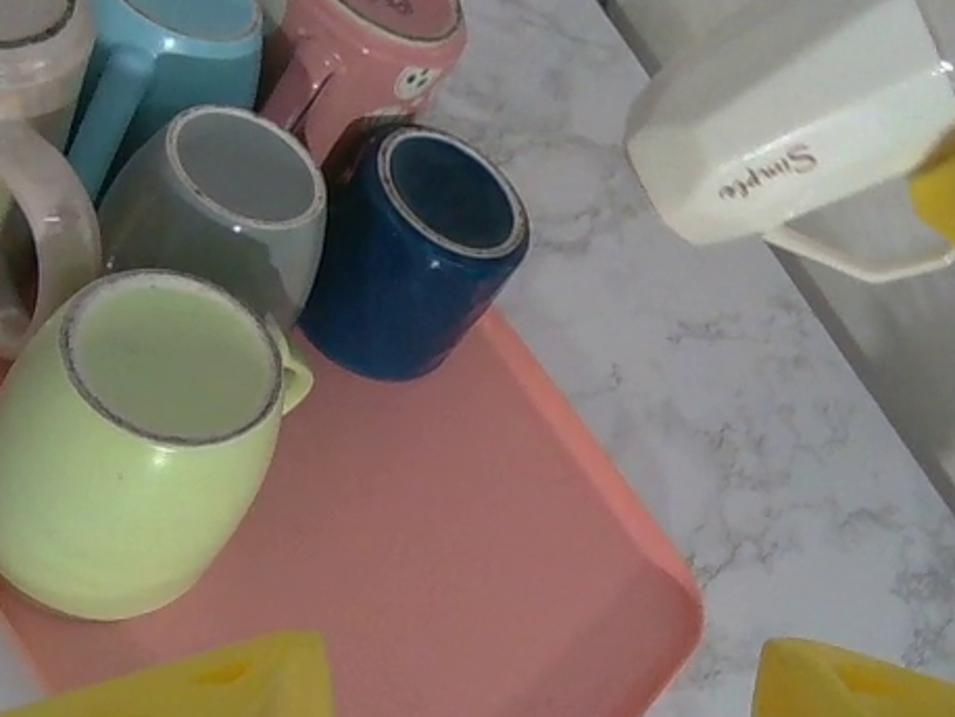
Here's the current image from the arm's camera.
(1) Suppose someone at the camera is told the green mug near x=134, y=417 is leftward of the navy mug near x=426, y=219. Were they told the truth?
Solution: yes
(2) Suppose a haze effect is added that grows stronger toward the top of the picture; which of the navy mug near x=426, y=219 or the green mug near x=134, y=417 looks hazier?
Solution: the navy mug
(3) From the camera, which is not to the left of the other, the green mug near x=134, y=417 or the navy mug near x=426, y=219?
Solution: the navy mug
